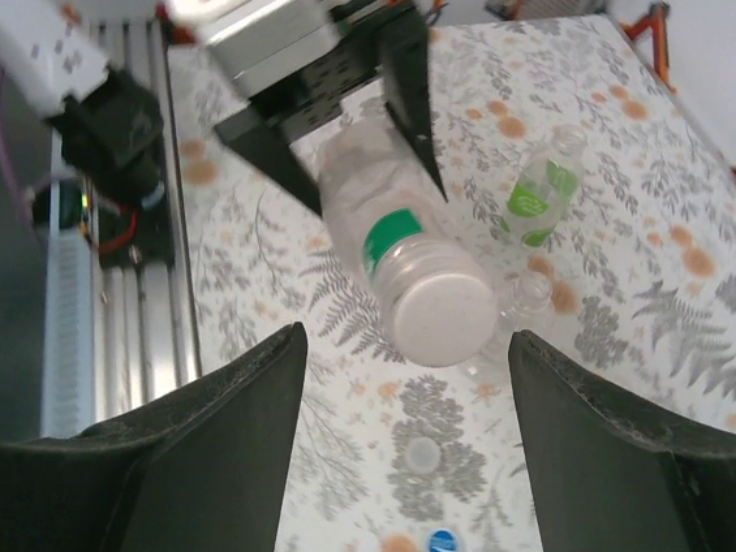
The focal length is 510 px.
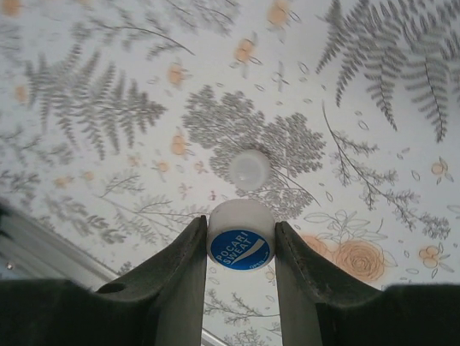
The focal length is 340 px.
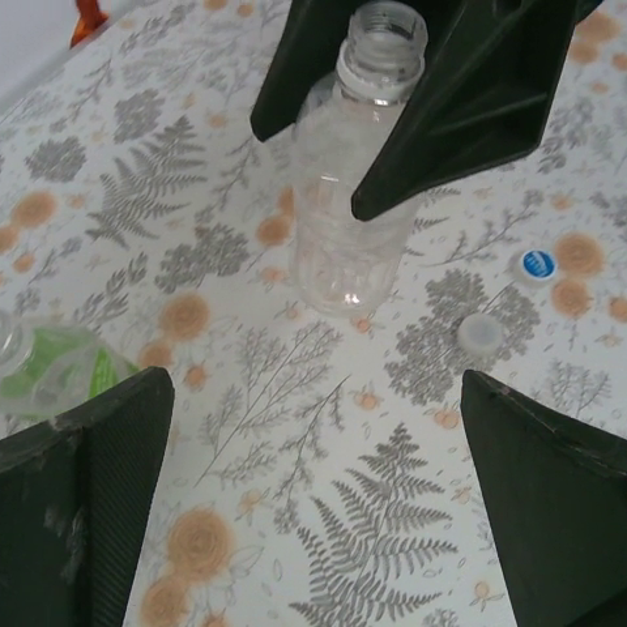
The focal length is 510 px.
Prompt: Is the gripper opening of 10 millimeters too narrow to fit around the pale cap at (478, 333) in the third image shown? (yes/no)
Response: yes

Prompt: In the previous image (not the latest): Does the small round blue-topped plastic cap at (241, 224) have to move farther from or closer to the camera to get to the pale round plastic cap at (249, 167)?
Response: farther

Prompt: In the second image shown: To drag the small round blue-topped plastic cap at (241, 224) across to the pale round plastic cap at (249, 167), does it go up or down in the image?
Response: up

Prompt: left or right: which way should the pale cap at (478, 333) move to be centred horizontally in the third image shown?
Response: left

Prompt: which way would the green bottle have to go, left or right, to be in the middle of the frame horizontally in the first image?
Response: left

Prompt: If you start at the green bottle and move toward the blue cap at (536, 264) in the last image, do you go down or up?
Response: up

